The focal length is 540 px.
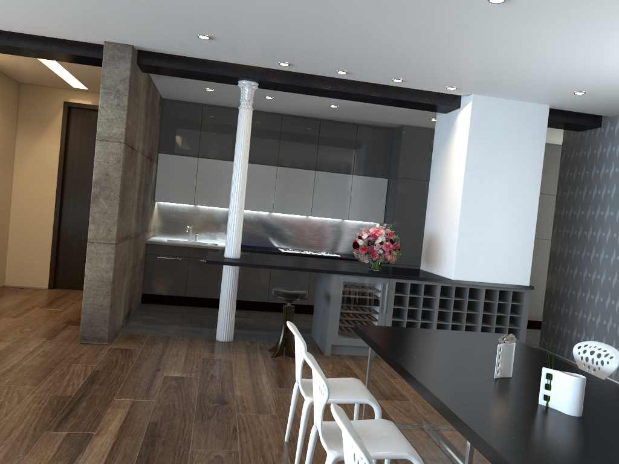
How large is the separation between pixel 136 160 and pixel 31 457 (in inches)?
149

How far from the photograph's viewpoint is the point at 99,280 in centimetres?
534

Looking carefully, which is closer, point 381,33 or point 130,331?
point 381,33

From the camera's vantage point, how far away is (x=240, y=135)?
592 cm

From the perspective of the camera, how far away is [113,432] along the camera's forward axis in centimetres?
342

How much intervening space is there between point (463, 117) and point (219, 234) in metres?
4.24

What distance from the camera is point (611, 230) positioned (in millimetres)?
6150

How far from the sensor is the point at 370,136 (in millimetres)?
8467

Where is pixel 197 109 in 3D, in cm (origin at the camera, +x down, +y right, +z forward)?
(-184, -168, 802)

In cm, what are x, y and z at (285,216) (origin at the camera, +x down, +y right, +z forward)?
(-25, -39, 869)

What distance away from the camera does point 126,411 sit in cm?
378

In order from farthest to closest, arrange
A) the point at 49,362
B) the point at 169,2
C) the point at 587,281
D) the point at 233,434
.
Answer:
the point at 587,281
the point at 49,362
the point at 169,2
the point at 233,434

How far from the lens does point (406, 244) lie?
324 inches

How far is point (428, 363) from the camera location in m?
3.06

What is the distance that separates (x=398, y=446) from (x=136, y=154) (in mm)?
4650

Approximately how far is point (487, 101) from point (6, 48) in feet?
16.7

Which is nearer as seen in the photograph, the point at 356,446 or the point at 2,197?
the point at 356,446

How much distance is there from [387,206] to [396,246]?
8.06ft

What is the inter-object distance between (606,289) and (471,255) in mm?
1656

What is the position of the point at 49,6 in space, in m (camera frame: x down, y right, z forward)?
(-1.85, -2.14, 4.40)

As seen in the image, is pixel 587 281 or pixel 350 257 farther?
pixel 350 257

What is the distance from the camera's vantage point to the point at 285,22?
4215mm

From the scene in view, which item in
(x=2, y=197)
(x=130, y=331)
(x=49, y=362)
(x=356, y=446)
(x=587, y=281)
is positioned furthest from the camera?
(x=2, y=197)
